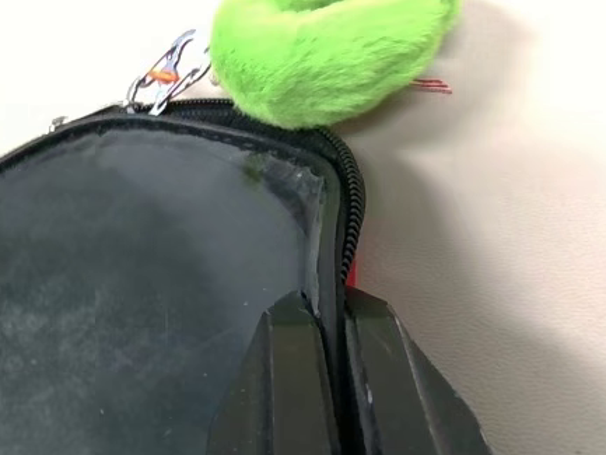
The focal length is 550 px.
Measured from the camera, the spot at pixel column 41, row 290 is 12.5 cm away.
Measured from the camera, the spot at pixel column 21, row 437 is 10.4 cm away.
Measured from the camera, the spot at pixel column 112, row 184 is 13.8 cm away.
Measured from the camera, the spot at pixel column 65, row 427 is 10.2 cm away.
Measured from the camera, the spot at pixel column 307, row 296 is 9.1 cm away.
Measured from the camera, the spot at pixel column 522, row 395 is 9.4 cm away.
